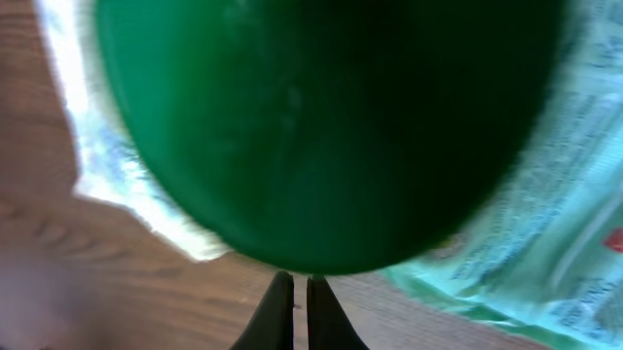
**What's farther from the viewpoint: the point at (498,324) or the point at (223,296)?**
the point at (223,296)

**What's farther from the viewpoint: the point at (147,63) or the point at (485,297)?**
the point at (485,297)

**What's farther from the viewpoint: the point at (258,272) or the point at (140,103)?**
the point at (258,272)

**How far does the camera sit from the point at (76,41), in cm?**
15.1 centimetres

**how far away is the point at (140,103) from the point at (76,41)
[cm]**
13.8 centimetres

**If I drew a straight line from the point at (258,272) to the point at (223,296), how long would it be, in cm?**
3.9 centimetres

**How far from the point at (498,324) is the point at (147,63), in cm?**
15.4 centimetres

